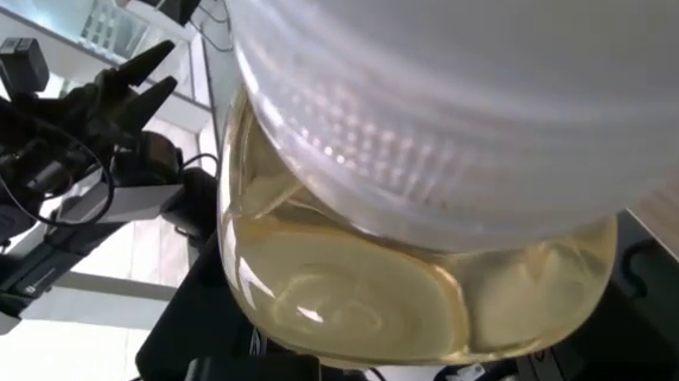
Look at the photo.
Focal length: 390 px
What's the camera's distance to the spot at pixel <78, 228>? No need to be exact. Reply in plain English.
Answer: Its depth is about 50 cm.
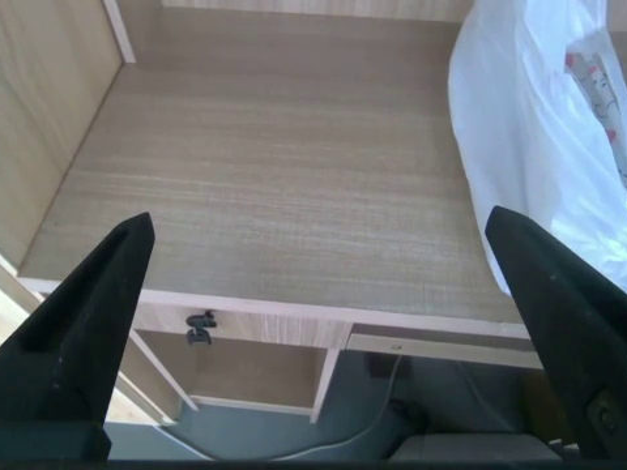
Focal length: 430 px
What's the camera's distance to the spot at pixel <433, 297>? No need to be exact. Reply in plain English.
Answer: Its depth is about 39 cm.
